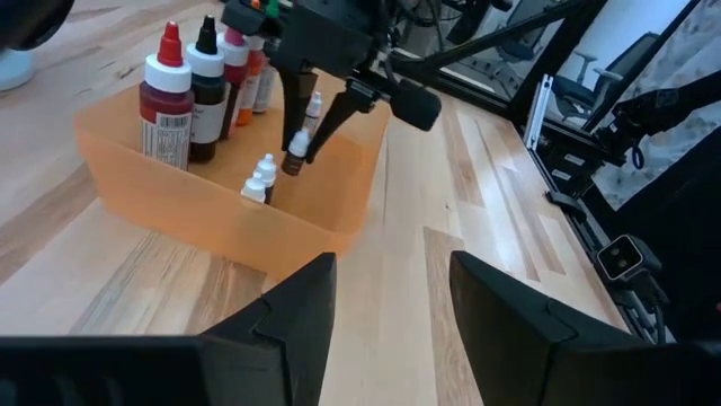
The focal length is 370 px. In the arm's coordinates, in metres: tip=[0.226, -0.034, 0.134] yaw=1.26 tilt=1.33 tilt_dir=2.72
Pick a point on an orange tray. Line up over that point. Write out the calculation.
Orange tray: at (214, 214)
Going straight down, the gripper lands: below the picture
Error right in the picture ≈ -0.075 m
Error up in the picture ≈ 0.112 m
Picture right, in the arm's axes = (cos(yaw), sin(yaw)) = (cos(1.26), sin(1.26)) = (0.306, 0.952)
Picture up, in the arm's axes = (-sin(yaw), cos(yaw)) = (-0.952, 0.306)
Move = error right × picture right + error up × picture up = -0.075 × (0.306, 0.952) + 0.112 × (-0.952, 0.306) = (-0.130, -0.037) m
Target = tip + move = (0.226, -0.034) + (-0.130, -0.037) = (0.096, -0.071) m
Distance to move = √((-0.130)² + (-0.037)²) = 0.135 m
Lined up before moving (within 0.02 m)? 0.135 ≥ 0.02, so no
